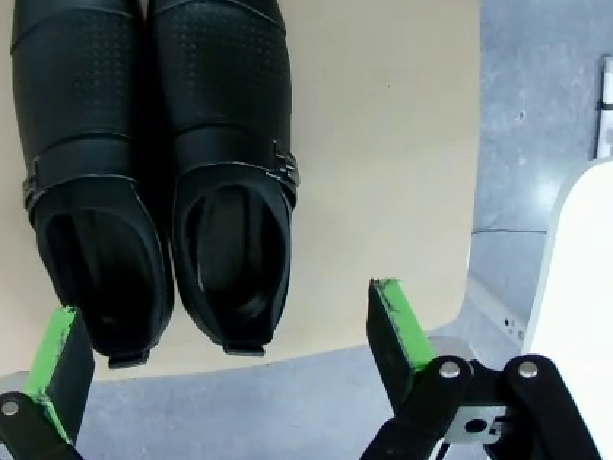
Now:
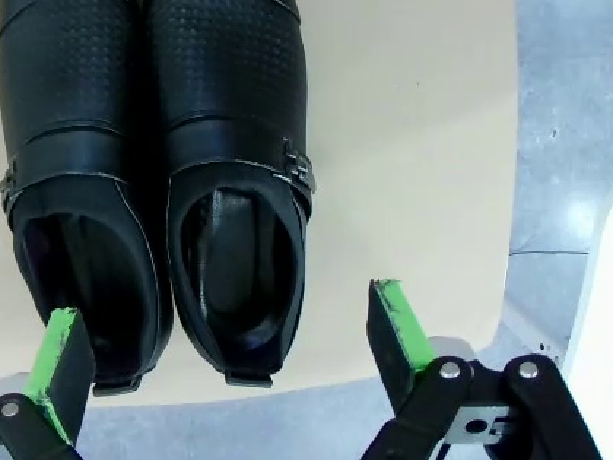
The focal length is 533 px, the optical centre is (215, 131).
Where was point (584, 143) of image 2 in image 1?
[550, 126]
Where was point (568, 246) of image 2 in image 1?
[534, 225]
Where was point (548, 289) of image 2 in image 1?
[514, 265]
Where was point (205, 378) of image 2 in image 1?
[198, 351]
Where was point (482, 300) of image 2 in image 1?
[446, 277]
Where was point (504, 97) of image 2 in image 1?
[466, 98]
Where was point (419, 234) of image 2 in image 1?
[389, 219]
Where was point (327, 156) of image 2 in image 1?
[306, 146]
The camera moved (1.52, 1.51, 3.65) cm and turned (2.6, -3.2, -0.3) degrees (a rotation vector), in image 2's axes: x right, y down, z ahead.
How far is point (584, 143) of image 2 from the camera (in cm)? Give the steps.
In image 1: (550, 126)
Lens distortion: too large to triangulate
Depth ≈ 109.1 cm
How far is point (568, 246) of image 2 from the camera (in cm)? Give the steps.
In image 1: (534, 225)
Lens distortion: too large to triangulate
Depth ≈ 114.5 cm
